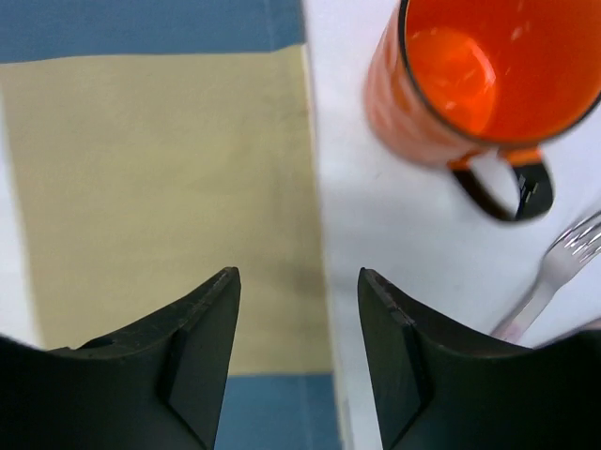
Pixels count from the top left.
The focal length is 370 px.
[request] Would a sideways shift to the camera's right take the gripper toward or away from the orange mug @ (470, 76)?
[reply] toward
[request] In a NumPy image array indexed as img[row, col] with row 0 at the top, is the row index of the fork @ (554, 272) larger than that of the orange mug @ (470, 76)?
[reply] yes
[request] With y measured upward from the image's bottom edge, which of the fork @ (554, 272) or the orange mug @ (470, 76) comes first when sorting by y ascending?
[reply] the fork
